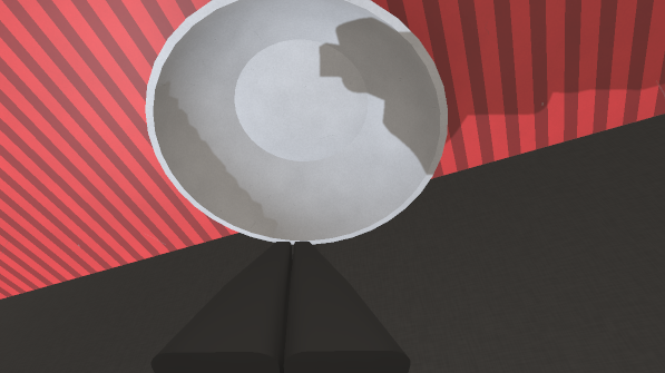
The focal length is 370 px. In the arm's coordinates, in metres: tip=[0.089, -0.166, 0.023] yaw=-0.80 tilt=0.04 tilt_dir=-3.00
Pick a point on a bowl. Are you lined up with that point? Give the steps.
Bowl: at (296, 113)
Going straight down, the gripper lands at: (304, 134)
Gap right in the picture ≈ -0.003 m
Gap up in the picture ≈ 0.013 m
Picture right, in the arm's axes = (cos(yaw), sin(yaw)) = (cos(-0.80), sin(-0.80)) = (0.697, -0.717)
Picture up, in the arm's axes = (-sin(yaw), cos(yaw)) = (0.717, 0.697)
Move = gap right × picture right + gap up × picture up = -0.003 × (0.697, -0.717) + 0.013 × (0.717, 0.697) = (0.007, 0.011) m
Goal = tip + move = (0.089, -0.166) + (0.007, 0.011) = (0.096, -0.155) m
Distance to move = √(0.007² + 0.011²) = 0.013 m
Lined up (within 0.02 m)? 0.013 < 0.02, so yes
